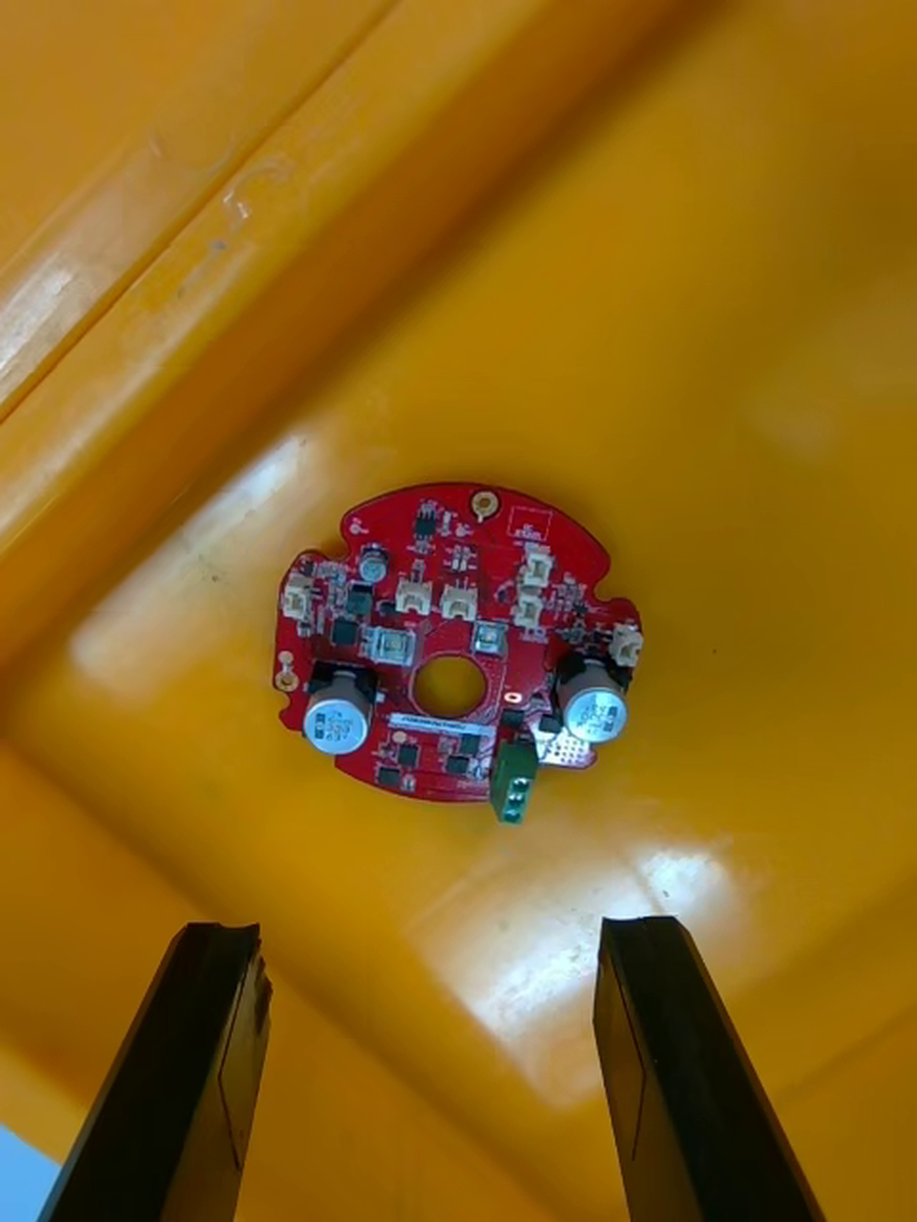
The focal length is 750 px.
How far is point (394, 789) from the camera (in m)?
0.208
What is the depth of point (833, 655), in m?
0.204
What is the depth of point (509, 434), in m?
0.187
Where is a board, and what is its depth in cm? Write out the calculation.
Position in the image: (455, 650)
Edge pixels: (280, 600), (627, 685)
Span in pixels = sqrt((627 - 280)**2 + (685 - 600)**2) = 357 px
True span ~ 8.7 cm
Distance from the camera = focal length * true span / span in pixels = 750 * 8.7 / 357 = 18.3 cm
